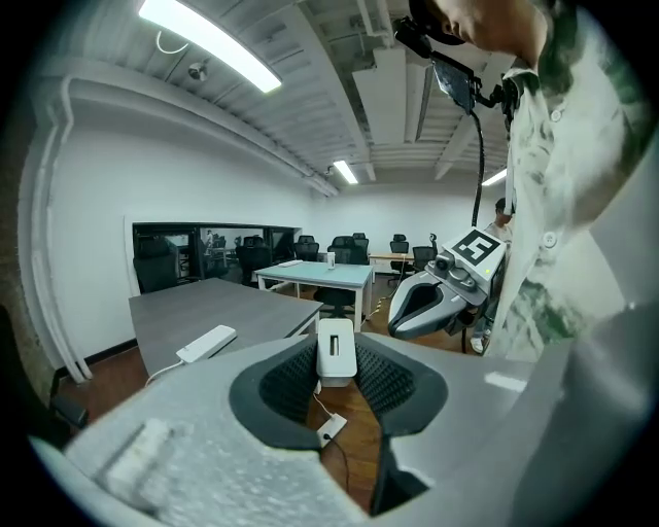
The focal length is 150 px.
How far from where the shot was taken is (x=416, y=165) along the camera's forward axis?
3012 millimetres

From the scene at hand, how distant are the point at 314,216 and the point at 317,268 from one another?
2.961m

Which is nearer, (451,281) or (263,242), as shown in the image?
(451,281)

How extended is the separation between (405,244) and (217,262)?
3630 millimetres

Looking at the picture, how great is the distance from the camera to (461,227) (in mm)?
3025

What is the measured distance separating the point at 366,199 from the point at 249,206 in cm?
278.3

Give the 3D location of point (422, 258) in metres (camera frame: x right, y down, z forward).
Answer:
(1.450, -0.036, 2.259)

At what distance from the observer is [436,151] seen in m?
2.297

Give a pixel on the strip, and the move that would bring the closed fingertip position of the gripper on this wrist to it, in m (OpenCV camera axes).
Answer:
(205,342), offset (-0.421, 0.214, 0.283)

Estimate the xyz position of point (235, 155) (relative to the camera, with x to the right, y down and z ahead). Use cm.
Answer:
(-143.2, -157.5, 183.9)

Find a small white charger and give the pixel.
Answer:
[335, 356]

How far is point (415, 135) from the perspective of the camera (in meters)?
1.575

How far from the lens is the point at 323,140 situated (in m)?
2.275

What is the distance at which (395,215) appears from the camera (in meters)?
3.580

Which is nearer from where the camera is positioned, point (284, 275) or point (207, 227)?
point (284, 275)

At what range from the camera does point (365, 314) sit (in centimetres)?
193.5

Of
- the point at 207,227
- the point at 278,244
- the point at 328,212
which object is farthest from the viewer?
the point at 328,212

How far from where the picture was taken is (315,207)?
4311 millimetres

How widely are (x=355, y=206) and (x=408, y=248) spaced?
1.709 m
